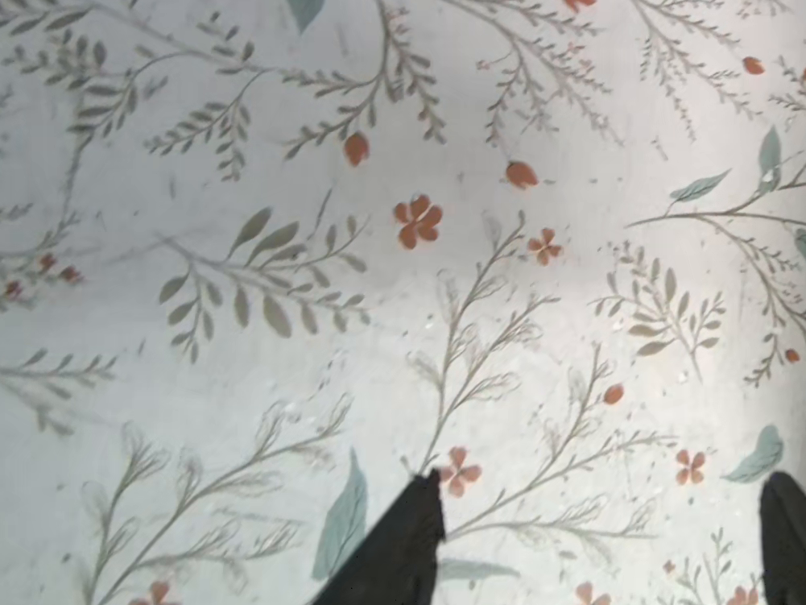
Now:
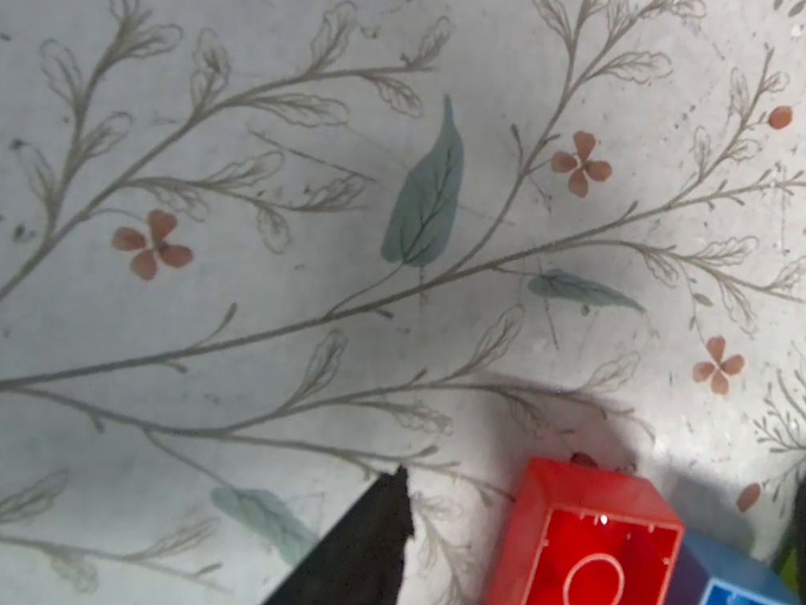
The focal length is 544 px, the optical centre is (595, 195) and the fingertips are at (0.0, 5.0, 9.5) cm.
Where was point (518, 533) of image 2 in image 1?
out of view
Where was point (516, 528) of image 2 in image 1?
out of view
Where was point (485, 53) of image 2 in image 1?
[377, 409]
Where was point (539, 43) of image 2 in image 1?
[417, 390]
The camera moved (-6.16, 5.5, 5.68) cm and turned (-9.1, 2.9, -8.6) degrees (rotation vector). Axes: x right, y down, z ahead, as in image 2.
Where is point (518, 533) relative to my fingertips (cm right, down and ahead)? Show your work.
Match in image 1: out of view, so can't triangulate
Depth by eye ≈ 11.6 cm
Right of the camera ≈ -1.7 cm
Down from the camera ≈ 6.8 cm
Offset = (right, down, depth) - fingertips = (-1.7, 6.8, 11.6) - (0.0, 5.0, 9.5) = (-1.7, 1.8, 2.1) cm
Between the fingers? no
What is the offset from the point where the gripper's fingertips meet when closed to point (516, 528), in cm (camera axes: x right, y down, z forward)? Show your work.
Match in image 1: out of view, so can't triangulate
Depth by eye ≈ 11.8 cm
Right of the camera ≈ -1.7 cm
Down from the camera ≈ 6.8 cm
Offset = (right, down, depth) - fingertips = (-1.7, 6.8, 11.8) - (0.0, 5.0, 9.5) = (-1.7, 1.8, 2.3) cm
Between the fingers? no
